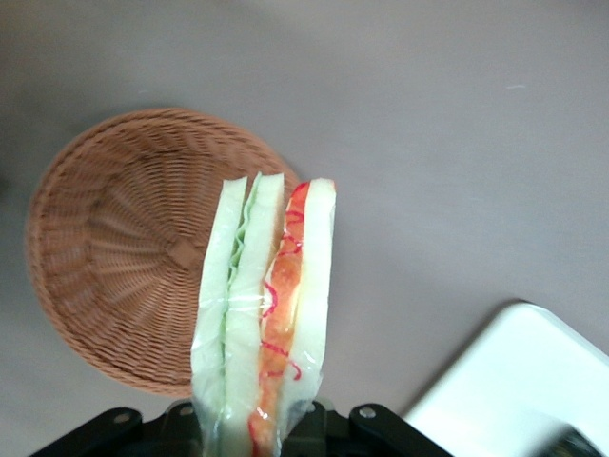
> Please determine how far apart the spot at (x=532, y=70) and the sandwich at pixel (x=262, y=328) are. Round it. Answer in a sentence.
The straight-line distance between the spot at (x=532, y=70) and the sandwich at pixel (x=262, y=328) is 41 cm.
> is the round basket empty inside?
Yes, nothing is sitting inside the basket.
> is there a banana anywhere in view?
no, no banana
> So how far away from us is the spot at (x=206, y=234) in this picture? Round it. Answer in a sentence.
The camera is separated from the spot at (x=206, y=234) by 39 cm.
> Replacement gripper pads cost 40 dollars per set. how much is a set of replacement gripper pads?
40 dollars
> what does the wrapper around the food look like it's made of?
clear plastic
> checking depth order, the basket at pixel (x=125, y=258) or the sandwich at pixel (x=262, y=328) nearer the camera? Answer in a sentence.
For the basket at pixel (x=125, y=258) versus the sandwich at pixel (x=262, y=328), closer to the camera is the sandwich.
